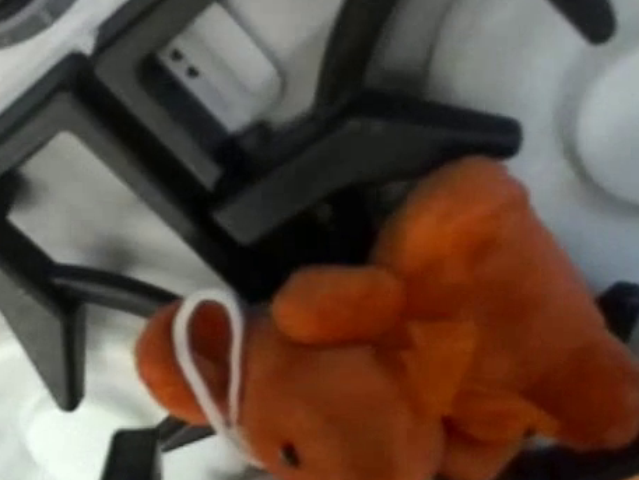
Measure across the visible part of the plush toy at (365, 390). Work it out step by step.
True size ≈ 5.8 cm
Endpoints: (245, 451), (582, 282)
Size in the image = √((582 − 245)² + (451 − 282)²) = 377 px
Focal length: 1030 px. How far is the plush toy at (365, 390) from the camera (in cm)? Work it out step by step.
Distance = focal length × true size / size in the image = 1030 × 5.8 / 377 = 15.8 cm
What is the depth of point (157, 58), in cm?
17.1
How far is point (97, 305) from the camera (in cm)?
20.0
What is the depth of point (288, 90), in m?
0.18
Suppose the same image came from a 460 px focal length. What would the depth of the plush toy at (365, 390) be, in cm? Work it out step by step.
Distance = focal length × true size / size in the image = 460 × 5.8 / 377 = 7.1 cm
